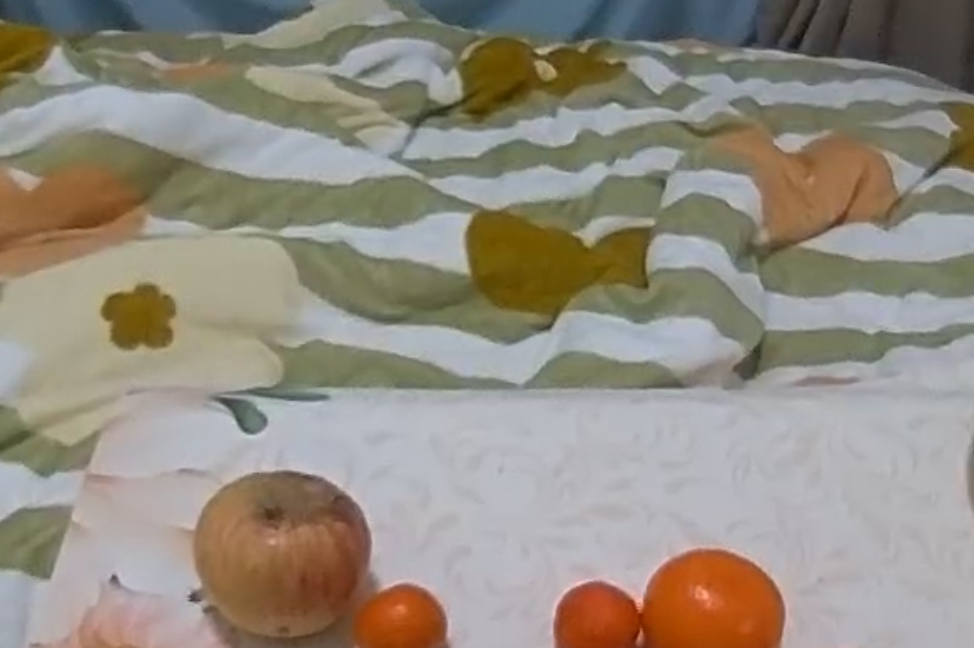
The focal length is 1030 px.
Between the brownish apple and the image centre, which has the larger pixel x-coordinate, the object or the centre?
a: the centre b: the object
a

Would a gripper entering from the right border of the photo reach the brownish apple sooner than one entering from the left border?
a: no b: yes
a

